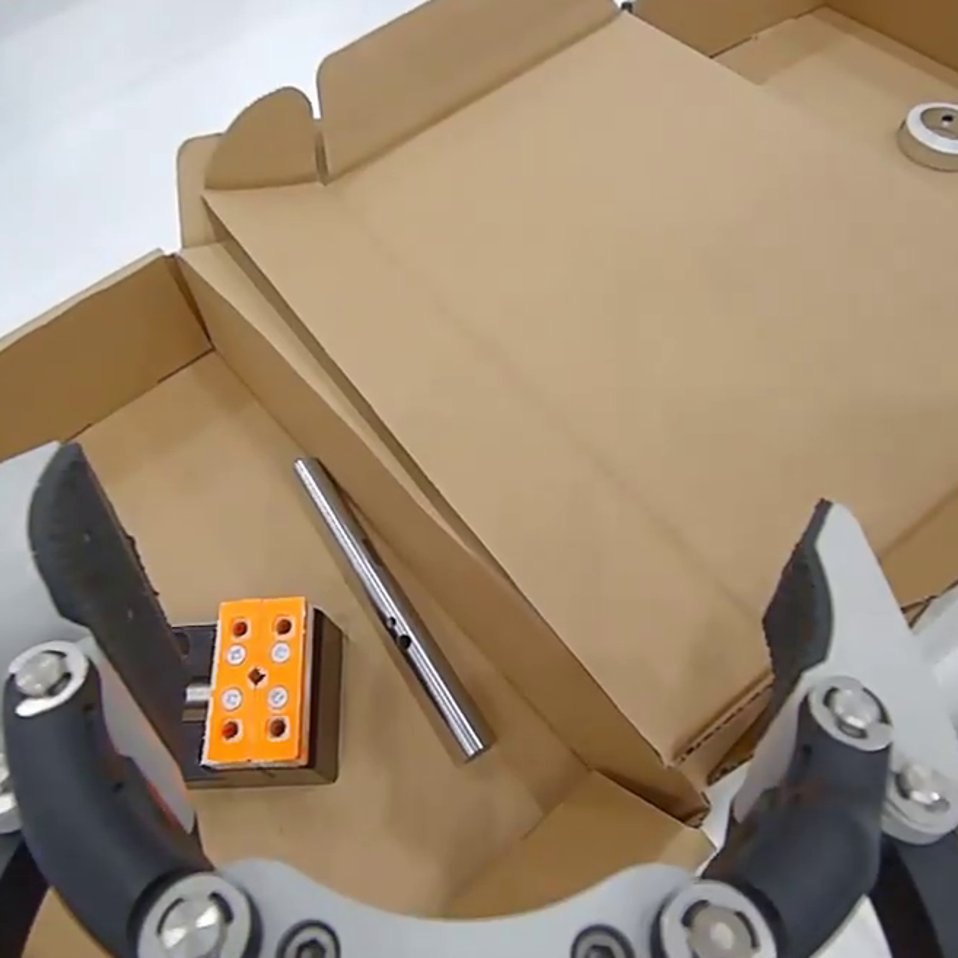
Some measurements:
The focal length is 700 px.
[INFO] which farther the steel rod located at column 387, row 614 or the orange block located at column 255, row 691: The steel rod.
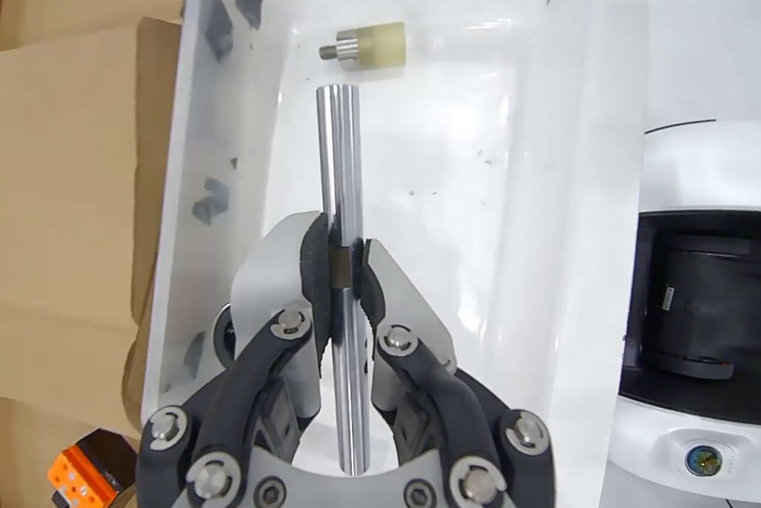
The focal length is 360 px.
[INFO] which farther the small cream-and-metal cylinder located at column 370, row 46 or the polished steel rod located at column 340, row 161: The small cream-and-metal cylinder.
